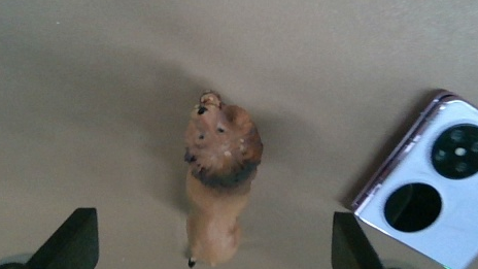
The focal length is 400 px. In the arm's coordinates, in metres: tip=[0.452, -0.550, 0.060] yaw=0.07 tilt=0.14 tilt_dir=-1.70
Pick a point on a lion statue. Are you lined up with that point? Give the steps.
Lion statue: pixel (218, 186)
Spot straight below the gripper: (218, 221)
Error right in the picture ~ 0.002 m
Error up in the picture ~ 0.024 m
Picture right, in the arm's axes = (cos(yaw), sin(yaw)) = (cos(0.07), sin(0.07)) = (0.998, 0.070)
Picture up, in the arm's axes = (-sin(yaw), cos(yaw)) = (-0.070, 0.998)
Move = error right * picture right + error up * picture up = 0.002 * (0.998, 0.070) + 0.024 * (-0.070, 0.998) = (0.000, 0.024) m
New position = tip + move = (0.452, -0.550) + (0.000, 0.024) = (0.452, -0.526) m
Length of the move = sqrt(0.000**2 + 0.024**2) = 0.024 m
Lined up (within 0.02 m)? 0.024 >= 0.02, so no
